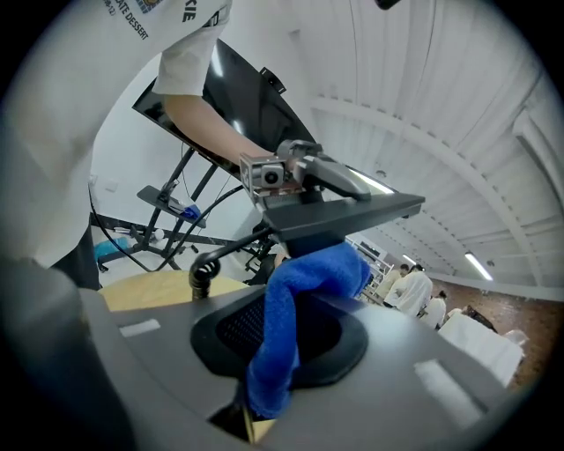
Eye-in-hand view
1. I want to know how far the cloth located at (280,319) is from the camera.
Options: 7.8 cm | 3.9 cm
7.8 cm
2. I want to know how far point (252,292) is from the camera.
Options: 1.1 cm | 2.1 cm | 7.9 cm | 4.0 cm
7.9 cm
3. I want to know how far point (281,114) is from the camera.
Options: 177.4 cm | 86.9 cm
86.9 cm
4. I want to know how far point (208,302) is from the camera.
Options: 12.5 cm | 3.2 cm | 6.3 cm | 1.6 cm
6.3 cm
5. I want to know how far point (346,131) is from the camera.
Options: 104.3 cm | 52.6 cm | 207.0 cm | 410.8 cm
207.0 cm
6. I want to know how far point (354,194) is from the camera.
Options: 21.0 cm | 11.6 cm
11.6 cm
